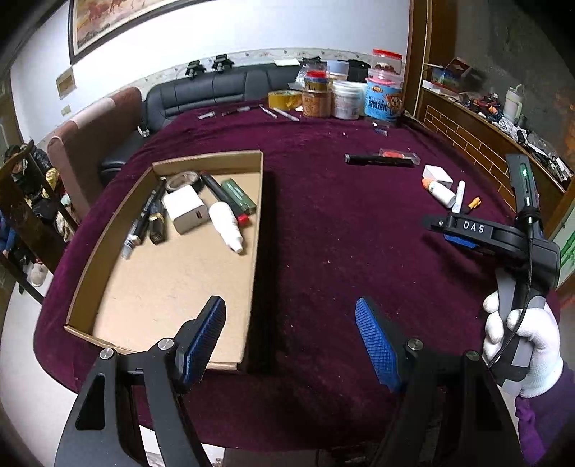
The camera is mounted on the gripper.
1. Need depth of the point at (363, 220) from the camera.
27.2 cm.
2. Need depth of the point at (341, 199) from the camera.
29.9 cm.
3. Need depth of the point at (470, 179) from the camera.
36.4 cm.
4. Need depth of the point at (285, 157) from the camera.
38.1 cm.
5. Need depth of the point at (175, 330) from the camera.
17.7 cm.
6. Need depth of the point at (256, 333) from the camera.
18.1 cm.
